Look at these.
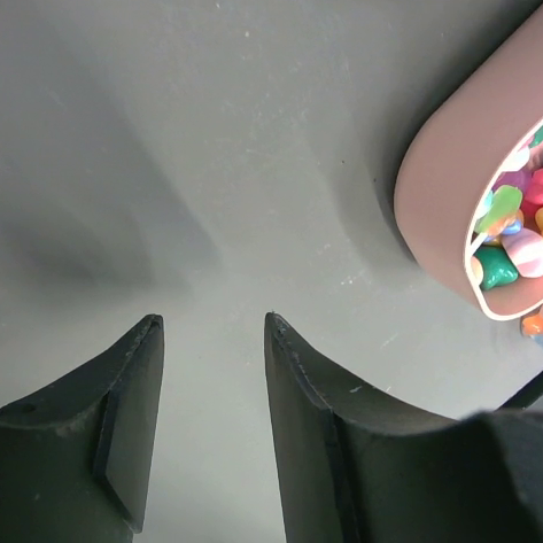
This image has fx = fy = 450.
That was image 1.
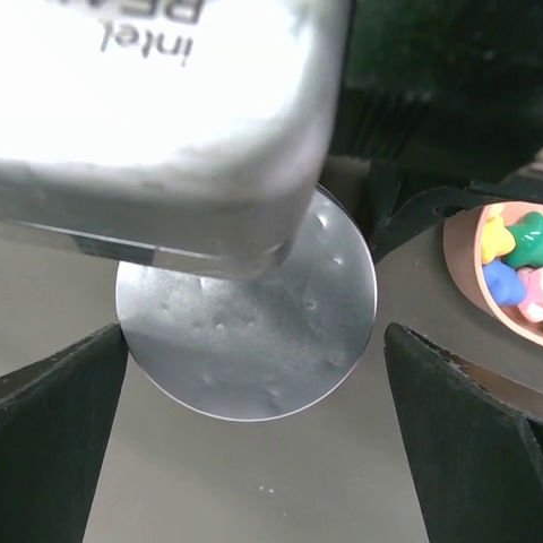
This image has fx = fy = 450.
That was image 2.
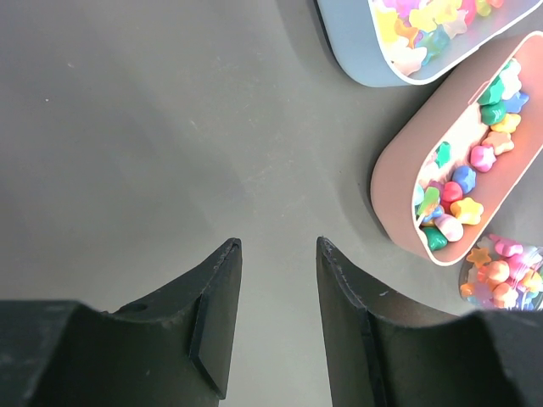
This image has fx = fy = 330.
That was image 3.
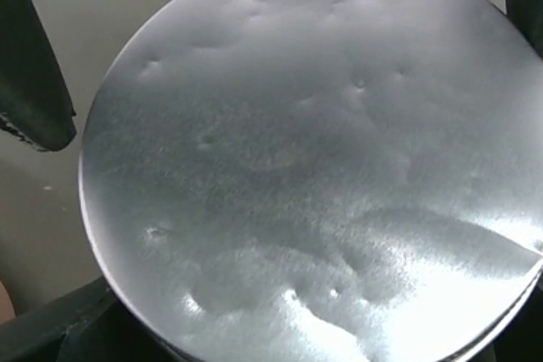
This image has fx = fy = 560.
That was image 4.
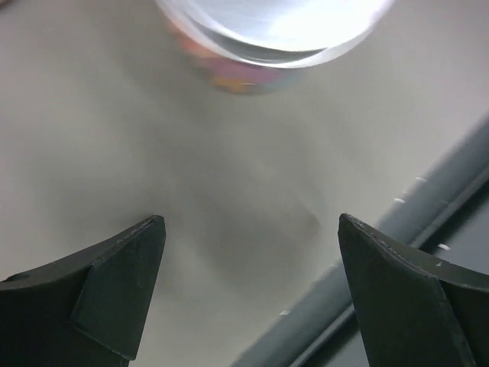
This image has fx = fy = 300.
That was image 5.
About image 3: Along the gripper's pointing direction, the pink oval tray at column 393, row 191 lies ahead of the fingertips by 2.6 inches.
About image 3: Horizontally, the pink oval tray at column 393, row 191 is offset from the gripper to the right.
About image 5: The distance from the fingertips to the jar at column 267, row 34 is 3.5 inches.
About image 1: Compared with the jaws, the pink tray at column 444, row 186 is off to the right.
